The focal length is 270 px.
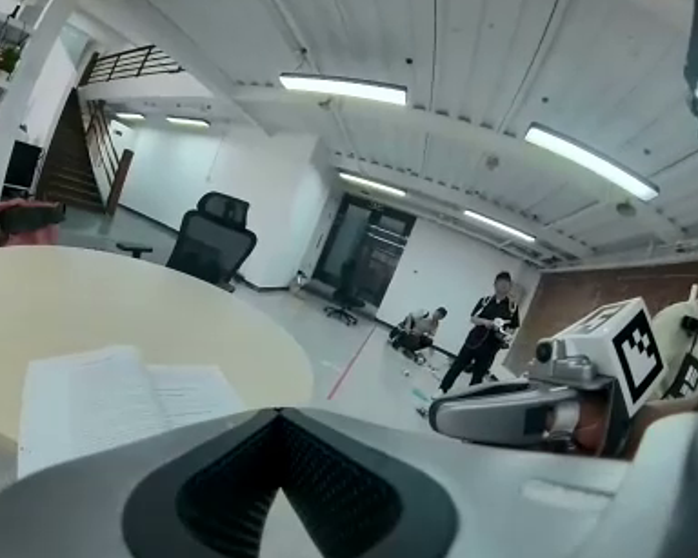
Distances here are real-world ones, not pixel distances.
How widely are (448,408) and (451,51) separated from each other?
2.61 meters

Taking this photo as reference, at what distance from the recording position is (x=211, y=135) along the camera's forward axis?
14.420 feet

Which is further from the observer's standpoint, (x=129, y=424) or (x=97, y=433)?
(x=129, y=424)

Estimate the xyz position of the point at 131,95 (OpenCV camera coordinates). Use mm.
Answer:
(-4063, -3828, 3732)

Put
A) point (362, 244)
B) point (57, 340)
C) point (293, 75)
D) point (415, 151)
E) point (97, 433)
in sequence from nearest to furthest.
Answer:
point (97, 433)
point (57, 340)
point (293, 75)
point (415, 151)
point (362, 244)

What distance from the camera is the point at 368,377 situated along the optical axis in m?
3.01

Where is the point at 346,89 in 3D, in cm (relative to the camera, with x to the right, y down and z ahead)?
(5.6, -164.8, 217.9)

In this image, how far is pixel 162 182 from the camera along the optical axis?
14.629 feet

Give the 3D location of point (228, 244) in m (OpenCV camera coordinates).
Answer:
(-0.703, -0.210, 1.503)

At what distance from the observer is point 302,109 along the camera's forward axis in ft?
11.68

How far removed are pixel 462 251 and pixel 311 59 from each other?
4460mm

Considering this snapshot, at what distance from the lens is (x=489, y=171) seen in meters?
3.63

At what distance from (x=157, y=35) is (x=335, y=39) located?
6.410ft

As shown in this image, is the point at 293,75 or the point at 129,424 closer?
the point at 129,424

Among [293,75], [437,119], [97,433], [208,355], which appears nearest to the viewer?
[97,433]

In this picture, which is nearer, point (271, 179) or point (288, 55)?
point (288, 55)

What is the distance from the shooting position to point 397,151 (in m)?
4.11

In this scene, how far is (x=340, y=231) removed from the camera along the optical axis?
220.39 inches

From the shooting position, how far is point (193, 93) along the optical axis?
11.460 ft

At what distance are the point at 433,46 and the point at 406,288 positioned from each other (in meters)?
4.32

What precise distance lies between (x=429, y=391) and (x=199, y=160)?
5.40m

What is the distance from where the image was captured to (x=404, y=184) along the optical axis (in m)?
4.84

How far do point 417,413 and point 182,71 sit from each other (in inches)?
241.91
